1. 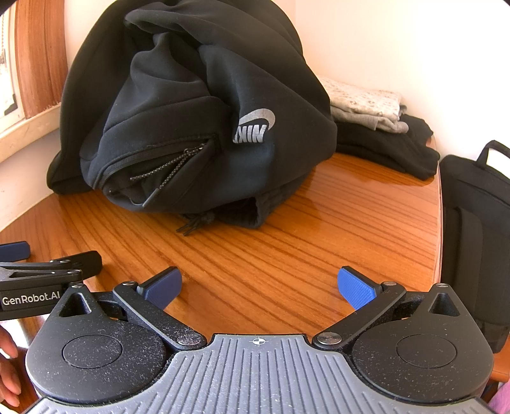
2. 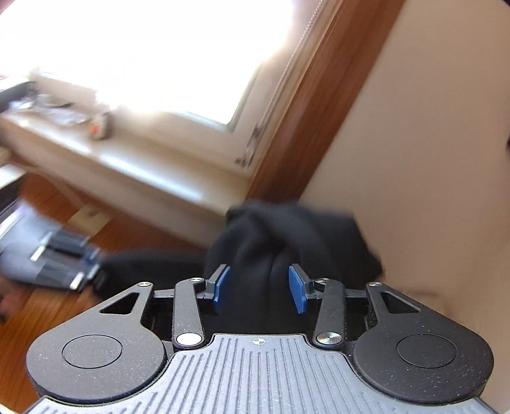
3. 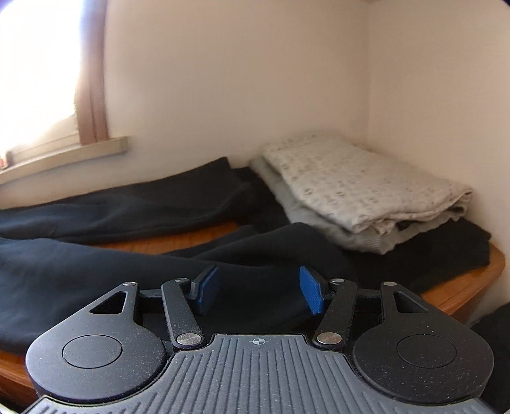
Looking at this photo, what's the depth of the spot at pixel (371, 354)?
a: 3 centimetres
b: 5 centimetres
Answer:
b: 5 centimetres
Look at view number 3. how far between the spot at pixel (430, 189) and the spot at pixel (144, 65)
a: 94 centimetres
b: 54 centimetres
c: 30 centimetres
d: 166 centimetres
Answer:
b: 54 centimetres
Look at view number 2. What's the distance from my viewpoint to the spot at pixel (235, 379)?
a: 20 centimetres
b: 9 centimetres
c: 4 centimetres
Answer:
c: 4 centimetres
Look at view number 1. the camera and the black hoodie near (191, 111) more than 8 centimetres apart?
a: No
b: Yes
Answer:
b: Yes
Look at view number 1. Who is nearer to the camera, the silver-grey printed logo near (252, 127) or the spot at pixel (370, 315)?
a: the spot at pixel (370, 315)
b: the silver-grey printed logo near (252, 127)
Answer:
a: the spot at pixel (370, 315)
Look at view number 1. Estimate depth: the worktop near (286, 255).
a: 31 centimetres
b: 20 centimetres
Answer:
b: 20 centimetres
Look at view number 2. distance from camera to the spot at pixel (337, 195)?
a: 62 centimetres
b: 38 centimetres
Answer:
b: 38 centimetres
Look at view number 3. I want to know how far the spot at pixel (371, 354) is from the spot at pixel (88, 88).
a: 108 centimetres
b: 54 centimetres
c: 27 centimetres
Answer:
b: 54 centimetres
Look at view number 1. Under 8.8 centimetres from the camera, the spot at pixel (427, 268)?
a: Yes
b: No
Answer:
b: No
